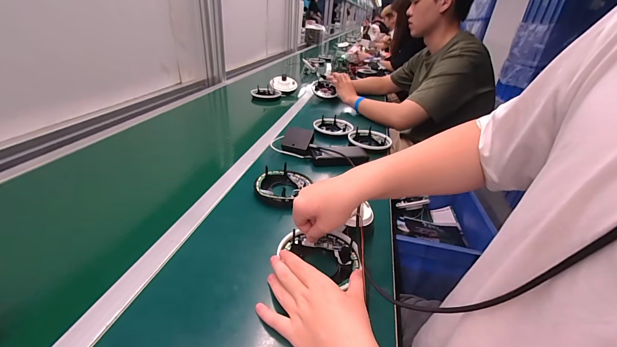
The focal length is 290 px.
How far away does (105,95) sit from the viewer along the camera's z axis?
116.5cm

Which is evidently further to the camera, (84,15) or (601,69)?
(84,15)

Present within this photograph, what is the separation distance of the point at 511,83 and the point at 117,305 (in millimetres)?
2464

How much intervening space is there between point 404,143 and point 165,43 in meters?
1.118

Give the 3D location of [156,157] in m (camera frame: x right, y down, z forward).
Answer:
(-0.775, -0.081, 1.472)

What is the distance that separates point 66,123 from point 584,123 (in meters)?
1.161

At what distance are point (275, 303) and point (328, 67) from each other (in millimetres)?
1944

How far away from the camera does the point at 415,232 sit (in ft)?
3.095

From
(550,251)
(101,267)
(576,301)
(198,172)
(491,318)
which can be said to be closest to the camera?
(576,301)

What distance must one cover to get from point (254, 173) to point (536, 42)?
2.141m

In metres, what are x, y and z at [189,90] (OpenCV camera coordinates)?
(-0.557, -0.390, 1.351)

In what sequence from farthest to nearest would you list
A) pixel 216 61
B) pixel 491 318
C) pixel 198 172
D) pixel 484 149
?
pixel 198 172
pixel 216 61
pixel 484 149
pixel 491 318

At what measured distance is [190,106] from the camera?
147.0 cm

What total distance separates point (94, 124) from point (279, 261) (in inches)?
34.79

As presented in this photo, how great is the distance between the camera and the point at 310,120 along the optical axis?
111.8cm

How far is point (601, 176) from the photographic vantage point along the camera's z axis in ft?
0.642

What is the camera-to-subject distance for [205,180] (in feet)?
5.700

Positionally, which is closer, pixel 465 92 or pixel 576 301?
pixel 576 301

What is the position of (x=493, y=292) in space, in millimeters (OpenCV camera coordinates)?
(165, 107, 257)

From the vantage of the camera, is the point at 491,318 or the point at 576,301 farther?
the point at 491,318

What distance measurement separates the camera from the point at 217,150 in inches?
68.41

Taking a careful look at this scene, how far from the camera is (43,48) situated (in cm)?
95.0

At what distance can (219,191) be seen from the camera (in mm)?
625
